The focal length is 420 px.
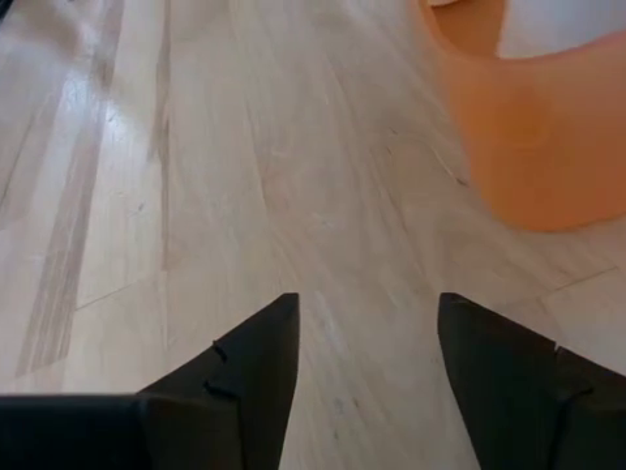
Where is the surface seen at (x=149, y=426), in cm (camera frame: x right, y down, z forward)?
(-1.4, 1.6, 3.6)

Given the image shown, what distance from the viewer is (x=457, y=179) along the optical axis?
0.141 m

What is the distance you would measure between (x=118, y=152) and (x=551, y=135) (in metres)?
0.218

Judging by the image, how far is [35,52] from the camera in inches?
15.13

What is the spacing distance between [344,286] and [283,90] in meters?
0.115

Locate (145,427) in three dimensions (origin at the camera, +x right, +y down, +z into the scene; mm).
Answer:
(-14, 16, 35)

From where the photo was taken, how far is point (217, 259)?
0.164 meters

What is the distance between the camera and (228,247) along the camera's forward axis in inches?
6.52

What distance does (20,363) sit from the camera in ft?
0.579

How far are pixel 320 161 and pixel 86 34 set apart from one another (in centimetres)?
30.2

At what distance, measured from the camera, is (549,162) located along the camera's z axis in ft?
0.314

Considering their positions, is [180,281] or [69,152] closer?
[180,281]

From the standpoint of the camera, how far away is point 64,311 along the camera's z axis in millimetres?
183

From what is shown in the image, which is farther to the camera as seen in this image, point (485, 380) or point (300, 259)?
point (300, 259)

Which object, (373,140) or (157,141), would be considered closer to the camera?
(373,140)

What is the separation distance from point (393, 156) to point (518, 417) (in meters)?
0.108

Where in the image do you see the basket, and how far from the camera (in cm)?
(587, 131), 8.8 cm

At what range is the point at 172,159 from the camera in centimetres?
21.2
